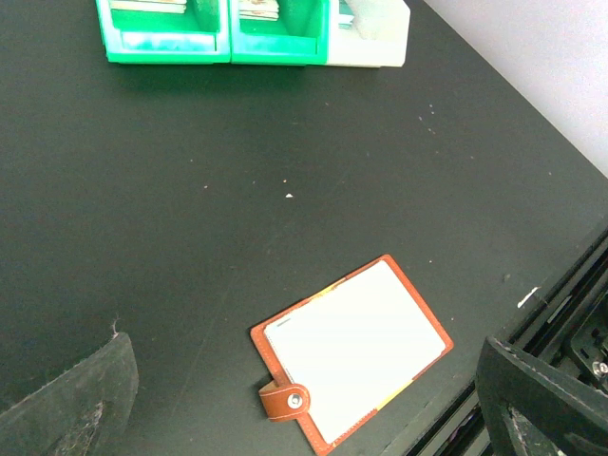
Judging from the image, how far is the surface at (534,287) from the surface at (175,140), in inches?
16.2 in.
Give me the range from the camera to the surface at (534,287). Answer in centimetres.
41.1 cm.
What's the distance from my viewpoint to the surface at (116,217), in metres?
0.303 m.
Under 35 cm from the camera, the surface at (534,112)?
No.
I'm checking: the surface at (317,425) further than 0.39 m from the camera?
No.
